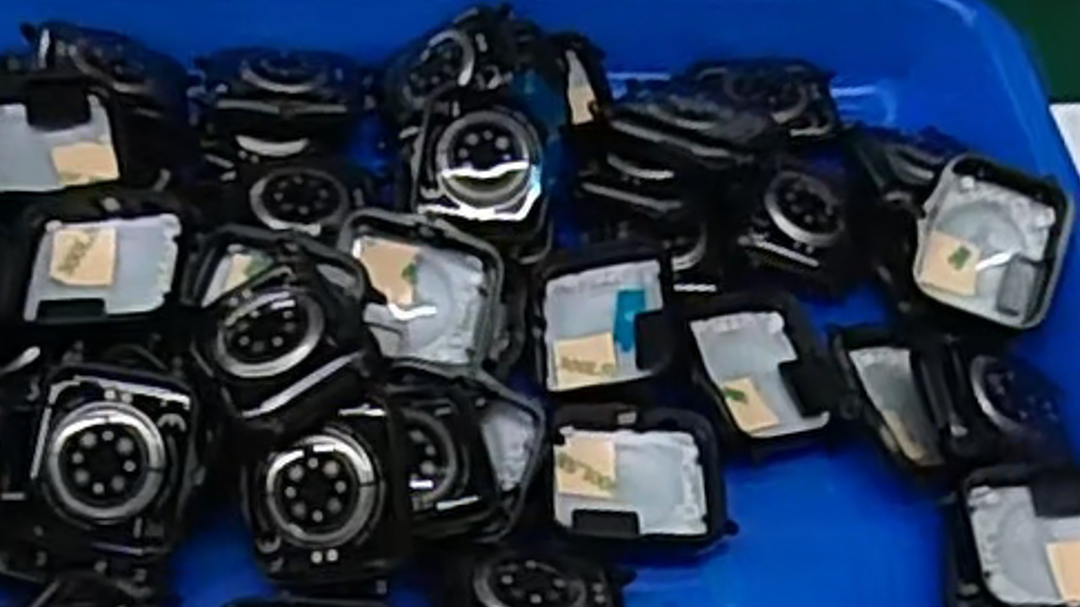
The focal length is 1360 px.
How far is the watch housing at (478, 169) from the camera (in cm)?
35.1
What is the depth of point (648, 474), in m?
0.318
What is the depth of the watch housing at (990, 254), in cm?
35.3
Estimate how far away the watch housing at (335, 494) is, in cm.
28.9
